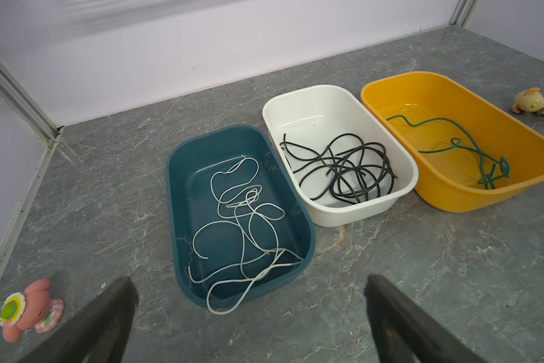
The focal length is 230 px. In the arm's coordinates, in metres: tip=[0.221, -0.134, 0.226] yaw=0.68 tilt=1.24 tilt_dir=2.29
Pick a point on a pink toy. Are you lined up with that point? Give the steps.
Pink toy: pixel (28, 309)
Where the gripper would land if it went straight down: (263, 359)
Error right in the picture ≈ -0.266 m
Error up in the picture ≈ 0.042 m
Picture right, in the arm's axes = (cos(yaw), sin(yaw)) = (cos(0.68), sin(0.68)) = (0.778, 0.629)
Picture up, in the arm's axes = (-sin(yaw), cos(yaw)) = (-0.629, 0.778)
Move = error right × picture right + error up × picture up = -0.266 × (0.778, 0.629) + 0.042 × (-0.629, 0.778) = (-0.233, -0.135) m
Goal = tip + move = (0.221, -0.134) + (-0.233, -0.135) = (-0.012, -0.269) m
Length of the move = √((-0.233)² + (-0.135)²) = 0.269 m
Lined up (within 0.02 m)? 0.269 ≥ 0.02, so no
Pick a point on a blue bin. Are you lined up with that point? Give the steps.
Blue bin: pixel (174, 184)
Where the gripper would land if it went straight down: (263, 359)
Error right in the picture ≈ -0.122 m
Error up in the picture ≈ 0.194 m
Picture right, in the arm's axes = (cos(yaw), sin(yaw)) = (cos(0.68), sin(0.68)) = (0.778, 0.629)
Picture up, in the arm's axes = (-sin(yaw), cos(yaw)) = (-0.629, 0.778)
Move = error right × picture right + error up × picture up = -0.122 × (0.778, 0.629) + 0.194 × (-0.629, 0.778) = (-0.217, 0.074) m
Goal = tip + move = (0.221, -0.134) + (-0.217, 0.074) = (0.004, -0.060) m
Length of the move = √((-0.217)² + 0.074²) = 0.229 m
Lined up (within 0.02 m)? 0.229 ≥ 0.02, so no
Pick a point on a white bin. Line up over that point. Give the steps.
White bin: pixel (321, 98)
Where the gripper would land if it went straight down: (263, 359)
Error right in the picture ≈ 0.139 m
Error up in the picture ≈ 0.366 m
Picture right, in the arm's axes = (cos(yaw), sin(yaw)) = (cos(0.68), sin(0.68)) = (0.778, 0.629)
Picture up, in the arm's axes = (-sin(yaw), cos(yaw)) = (-0.629, 0.778)
Move = error right × picture right + error up × picture up = 0.139 × (0.778, 0.629) + 0.366 × (-0.629, 0.778) = (-0.122, 0.372) m
Goal = tip + move = (0.221, -0.134) + (-0.122, 0.372) = (0.099, 0.238) m
Length of the move = √((-0.122)² + 0.372²) = 0.391 m
Lined up before moving (within 0.02 m)? 0.391 ≥ 0.02, so no
